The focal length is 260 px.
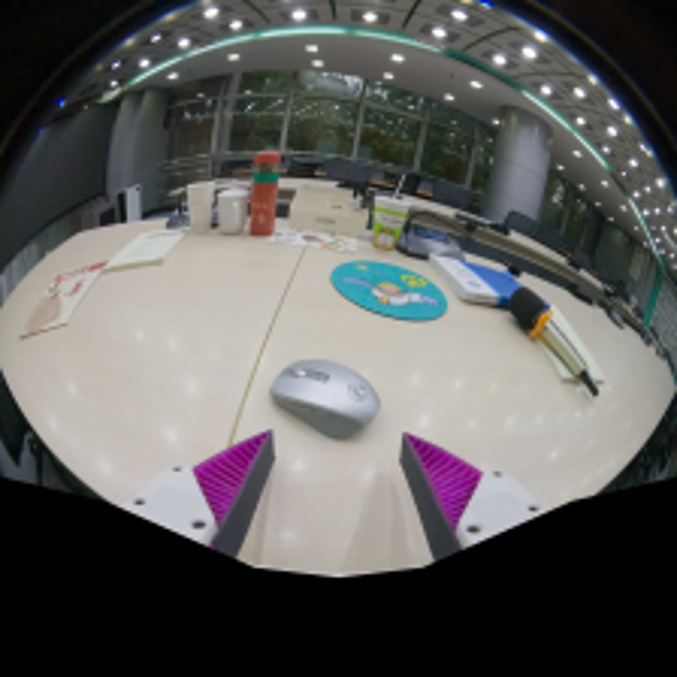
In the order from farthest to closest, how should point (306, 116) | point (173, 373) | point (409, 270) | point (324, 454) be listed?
1. point (306, 116)
2. point (409, 270)
3. point (173, 373)
4. point (324, 454)

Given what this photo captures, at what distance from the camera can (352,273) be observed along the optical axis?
487 mm

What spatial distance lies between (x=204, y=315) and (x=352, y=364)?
0.685 ft

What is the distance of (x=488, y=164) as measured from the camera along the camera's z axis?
4.03 m

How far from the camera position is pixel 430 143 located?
13.162 ft

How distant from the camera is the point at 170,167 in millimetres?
3613

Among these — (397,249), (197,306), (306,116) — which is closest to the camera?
(197,306)

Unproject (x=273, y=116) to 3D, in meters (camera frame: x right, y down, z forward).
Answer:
(-1.245, -4.209, 3.537)

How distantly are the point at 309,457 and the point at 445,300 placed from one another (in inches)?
14.98

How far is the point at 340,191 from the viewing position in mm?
732

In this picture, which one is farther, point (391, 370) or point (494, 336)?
point (494, 336)

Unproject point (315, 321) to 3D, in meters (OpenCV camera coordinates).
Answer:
(-0.031, -0.021, 0.352)

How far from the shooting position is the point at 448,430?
0.778ft

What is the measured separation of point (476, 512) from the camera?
7.0 cm

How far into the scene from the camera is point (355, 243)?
655 mm

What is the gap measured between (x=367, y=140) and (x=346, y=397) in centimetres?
548.9

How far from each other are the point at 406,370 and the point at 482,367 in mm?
121

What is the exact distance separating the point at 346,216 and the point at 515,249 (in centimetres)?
178.1

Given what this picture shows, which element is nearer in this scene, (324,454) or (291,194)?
(324,454)

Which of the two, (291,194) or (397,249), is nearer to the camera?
(397,249)

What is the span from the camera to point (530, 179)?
8.268 ft

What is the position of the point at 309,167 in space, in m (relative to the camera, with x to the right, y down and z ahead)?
(-0.309, -1.802, 2.377)

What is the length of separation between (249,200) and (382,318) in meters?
0.51
